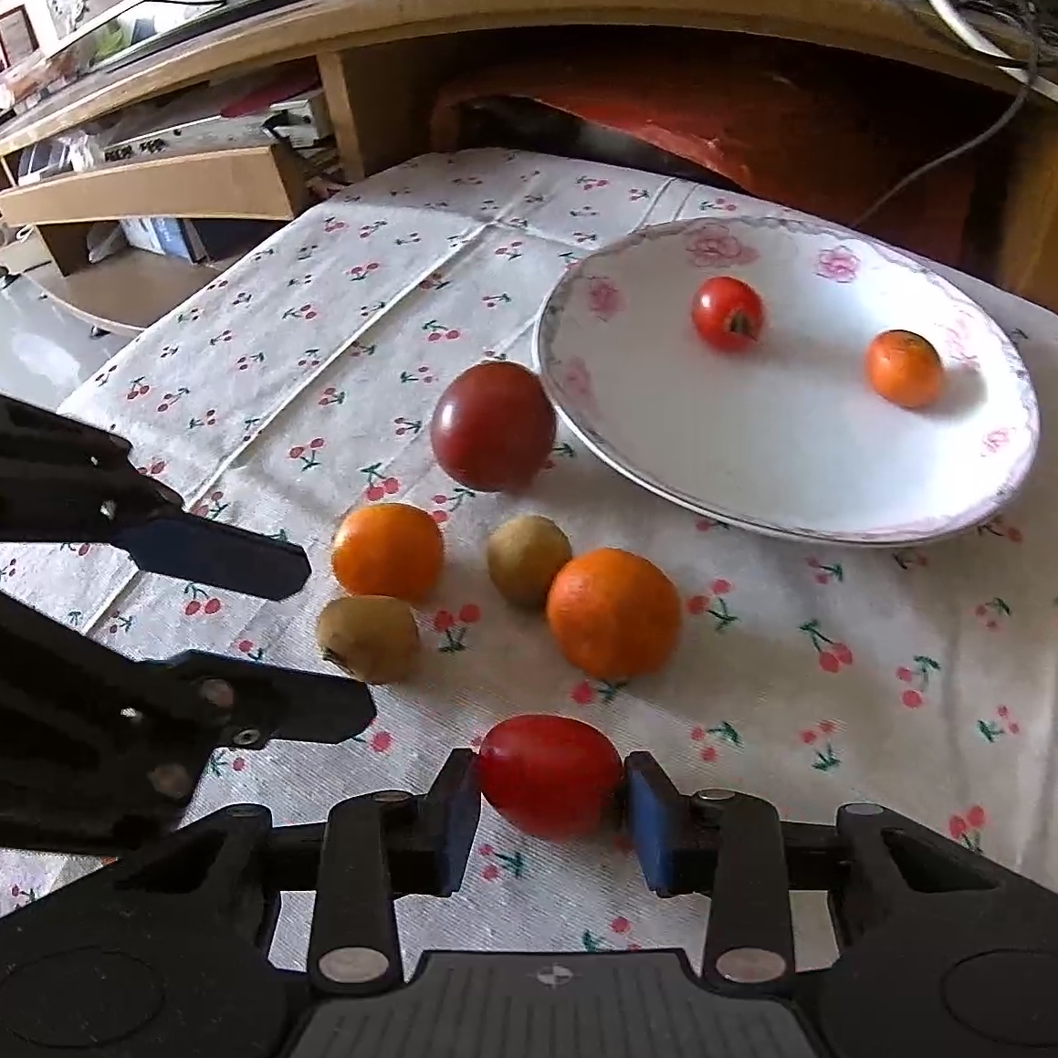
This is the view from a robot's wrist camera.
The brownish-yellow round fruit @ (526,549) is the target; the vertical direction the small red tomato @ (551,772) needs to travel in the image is up.
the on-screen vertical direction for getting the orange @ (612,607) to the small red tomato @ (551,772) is down
